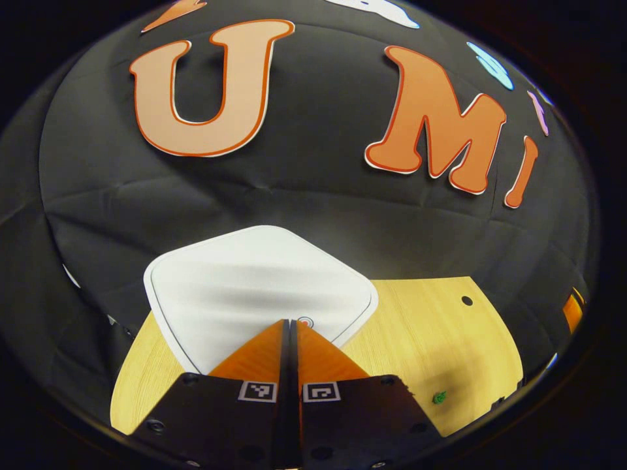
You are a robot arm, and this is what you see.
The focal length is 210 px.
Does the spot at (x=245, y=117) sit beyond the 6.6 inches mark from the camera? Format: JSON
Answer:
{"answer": true}
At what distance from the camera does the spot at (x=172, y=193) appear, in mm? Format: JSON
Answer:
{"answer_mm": 356}
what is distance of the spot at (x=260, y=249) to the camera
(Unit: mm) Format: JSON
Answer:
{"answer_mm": 267}
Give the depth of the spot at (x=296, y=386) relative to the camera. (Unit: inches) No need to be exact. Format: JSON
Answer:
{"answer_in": 3}
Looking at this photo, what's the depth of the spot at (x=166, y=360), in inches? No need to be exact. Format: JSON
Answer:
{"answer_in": 11}
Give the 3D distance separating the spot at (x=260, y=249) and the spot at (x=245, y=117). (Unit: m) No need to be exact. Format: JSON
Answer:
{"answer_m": 0.23}
